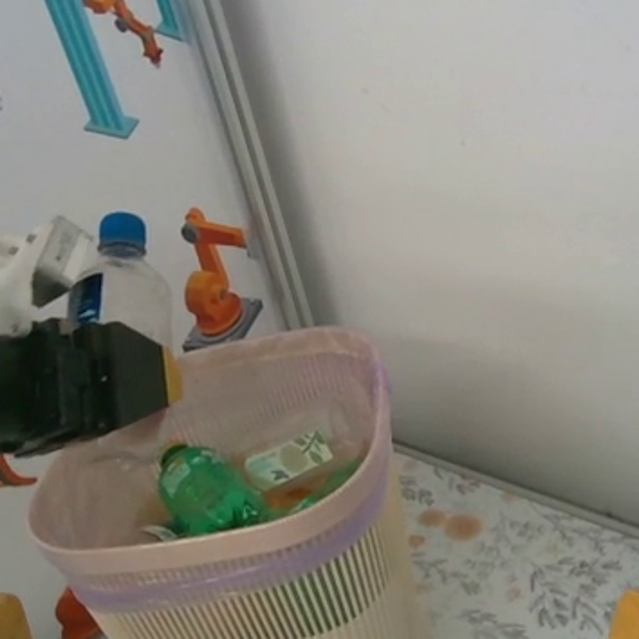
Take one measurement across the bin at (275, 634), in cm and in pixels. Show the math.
Actual size ≈ 20.8 cm
Opposite edges: (82, 599), (407, 549)
Apparent size = √((407 - 82)² + (599 - 549)²) = 329 px
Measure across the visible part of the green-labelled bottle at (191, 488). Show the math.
Actual size ≈ 6.8 cm
Opposite edges: (162, 495), (245, 478)
Apparent size = √((245 - 162)² + (495 - 478)²) = 85 px
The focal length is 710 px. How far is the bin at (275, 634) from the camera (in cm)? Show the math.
Distance from the camera = focal length · actual size / apparent size = 710 · 20.8 / 329 = 44.9 cm
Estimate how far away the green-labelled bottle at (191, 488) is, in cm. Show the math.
Distance from the camera = focal length · actual size / apparent size = 710 · 6.8 / 85 = 56.8 cm
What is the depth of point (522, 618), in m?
0.66
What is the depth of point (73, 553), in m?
0.41
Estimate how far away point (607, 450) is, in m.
0.74
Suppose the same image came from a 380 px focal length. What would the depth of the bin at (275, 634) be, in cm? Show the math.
Distance from the camera = focal length · actual size / apparent size = 380 · 20.8 / 329 = 24.0 cm
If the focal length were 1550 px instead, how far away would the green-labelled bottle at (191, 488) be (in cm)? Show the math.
Distance from the camera = focal length · actual size / apparent size = 1550 · 6.8 / 85 = 124.0 cm
